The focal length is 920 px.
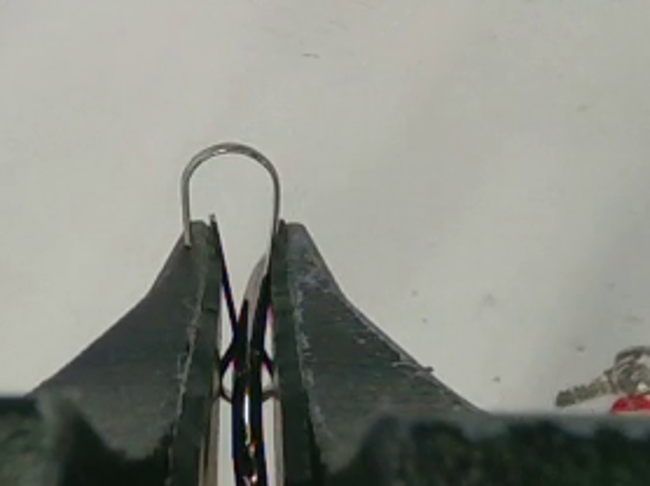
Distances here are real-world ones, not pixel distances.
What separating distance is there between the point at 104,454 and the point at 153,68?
609mm

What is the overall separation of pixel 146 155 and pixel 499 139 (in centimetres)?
22.5

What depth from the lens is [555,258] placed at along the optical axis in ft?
1.599

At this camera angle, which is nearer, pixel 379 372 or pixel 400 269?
pixel 379 372

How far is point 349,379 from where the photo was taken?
86mm

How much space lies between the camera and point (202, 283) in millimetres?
114

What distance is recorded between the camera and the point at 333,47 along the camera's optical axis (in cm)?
59.0

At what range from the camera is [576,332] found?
0.467 meters

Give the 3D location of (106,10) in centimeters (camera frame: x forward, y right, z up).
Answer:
(66.6, -16.4, 17.4)

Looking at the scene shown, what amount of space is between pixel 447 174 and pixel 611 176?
8.7cm

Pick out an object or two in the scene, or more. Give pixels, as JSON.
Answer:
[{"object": "thin silver wire keyring", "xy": [234, 169]}]

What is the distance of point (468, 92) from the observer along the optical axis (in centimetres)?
54.8

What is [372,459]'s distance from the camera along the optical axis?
0.035m

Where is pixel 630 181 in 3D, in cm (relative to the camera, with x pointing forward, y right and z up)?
(49.6, 16.1, 3.4)

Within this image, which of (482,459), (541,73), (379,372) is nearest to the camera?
(482,459)

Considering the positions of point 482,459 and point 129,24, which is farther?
point 129,24

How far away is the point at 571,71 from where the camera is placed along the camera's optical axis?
53.6 centimetres

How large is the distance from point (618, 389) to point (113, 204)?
0.315m
